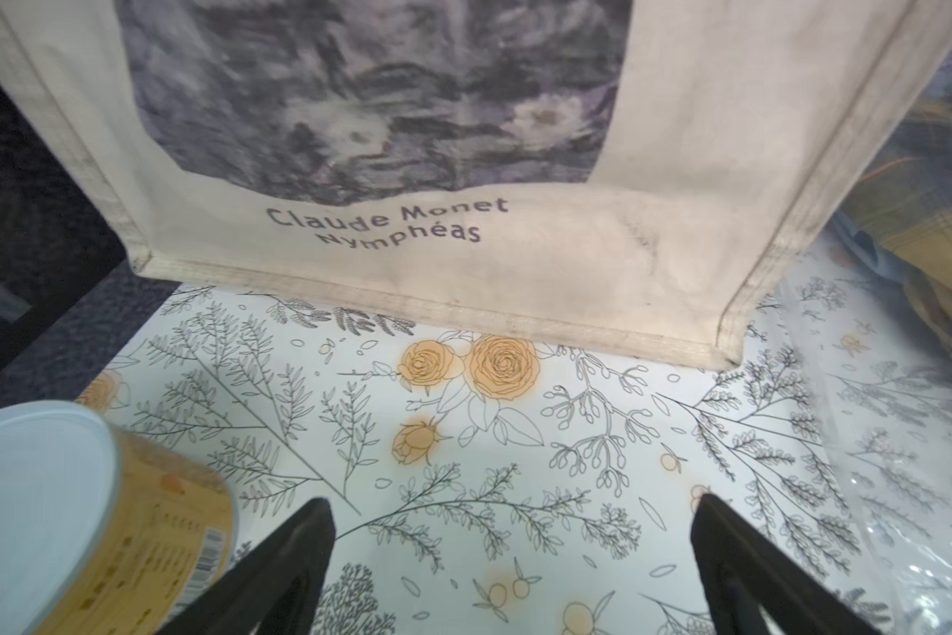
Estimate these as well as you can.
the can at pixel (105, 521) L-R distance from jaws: Left by 11.0 cm.
